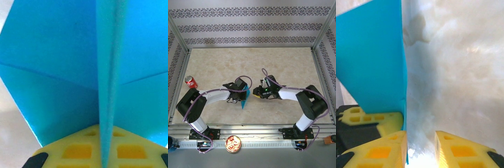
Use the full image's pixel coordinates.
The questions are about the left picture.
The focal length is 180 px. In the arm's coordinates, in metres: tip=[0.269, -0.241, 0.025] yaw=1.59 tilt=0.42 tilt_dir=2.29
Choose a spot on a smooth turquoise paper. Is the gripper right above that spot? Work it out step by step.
Smooth turquoise paper: pixel (64, 48)
Spot straight below the gripper: (97, 122)
Error right in the picture ≈ -0.020 m
Error up in the picture ≈ 0.045 m
Picture right, in the arm's axes = (cos(yaw), sin(yaw)) = (cos(1.59), sin(1.59)) = (-0.019, 1.000)
Picture up, in the arm's axes = (-sin(yaw), cos(yaw)) = (-1.000, -0.019)
Move = error right · picture right + error up · picture up = -0.020 · (-0.019, 1.000) + 0.045 · (-1.000, -0.019) = (-0.045, -0.021) m
Goal = tip + move = (0.269, -0.241) + (-0.045, -0.021) = (0.224, -0.262) m
Distance to move = √((-0.045)² + (-0.021)²) = 0.050 m
Lined up (within 0.02 m)? 0.050 ≥ 0.02, so no
